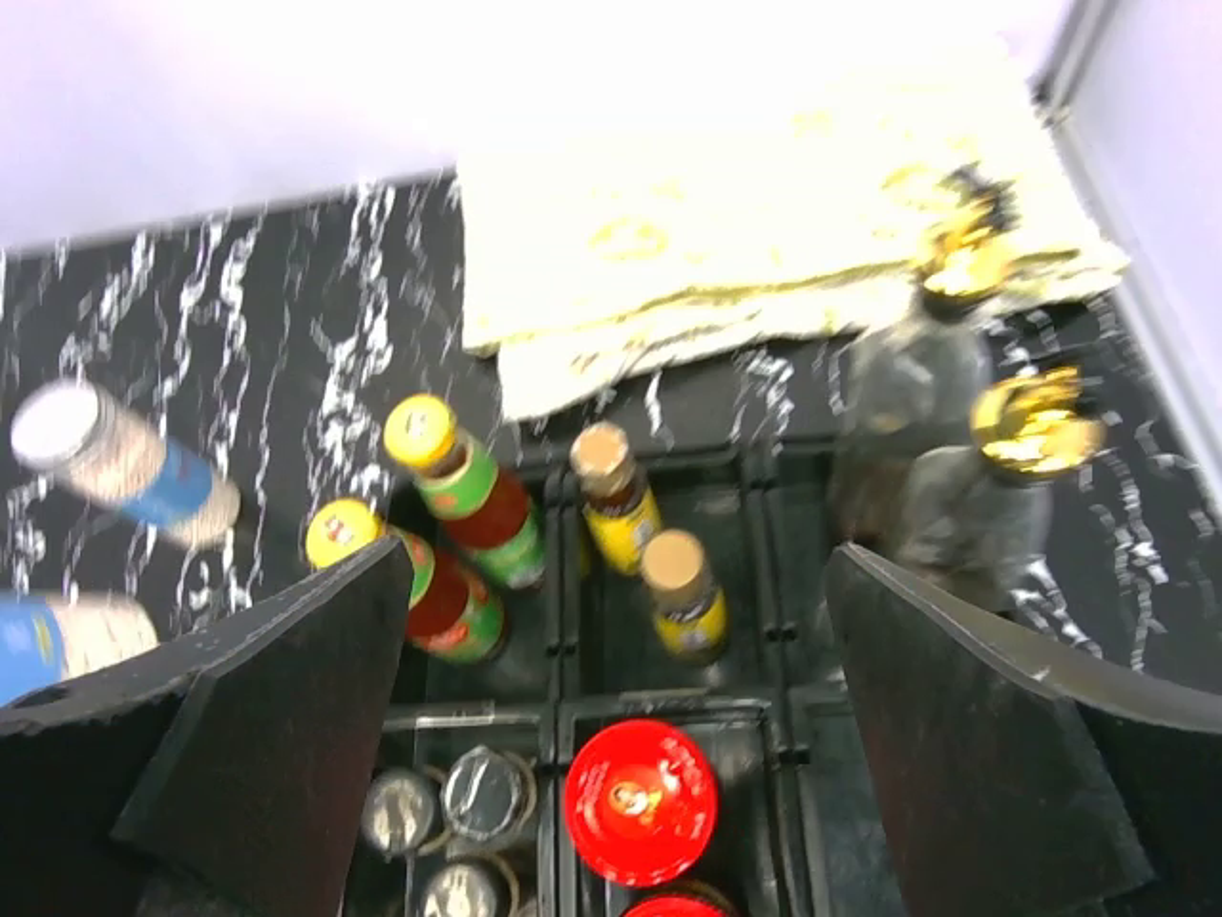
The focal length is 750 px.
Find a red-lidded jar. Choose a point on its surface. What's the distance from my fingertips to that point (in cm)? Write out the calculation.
Where the fingertips would meet: at (609, 564), depth ≈ 14.9 cm
Red-lidded jar: at (642, 784), depth ≈ 32.1 cm
Forward = object depth - fingertip depth = 32.1 - 14.9 = 17.2 cm
Right of the fingertips ≈ 1.2 cm
Down from the fingertips ≈ 11.7 cm
Total distance = √(forward² + right² + down²) = √(17.2² + 1.2² + 11.7²) = 20.8 cm
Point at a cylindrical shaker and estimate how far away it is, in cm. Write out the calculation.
Position in the image: (79, 438)
Edge pixels: (23, 405), (233, 522)
Apparent span = √((233 - 23)² + (522 - 405)²) = 240 px
Physical span ≈ 15.7 cm
Distance = focal length × physical span / apparent span = 750 × 15.7 / 240 = 49.1 cm
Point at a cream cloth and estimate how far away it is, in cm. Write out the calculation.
Position in the image: (631, 253)
Edge pixels: (464, 294), (1059, 164)
Apparent span = √((1059 - 464)² + (294 - 164)²) = 609 px
Physical span ≈ 47.2 cm
Distance = focal length × physical span / apparent span = 750 × 47.2 / 609 = 58.1 cm
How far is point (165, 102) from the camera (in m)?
0.620
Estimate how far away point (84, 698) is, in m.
0.075
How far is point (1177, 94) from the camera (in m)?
0.544
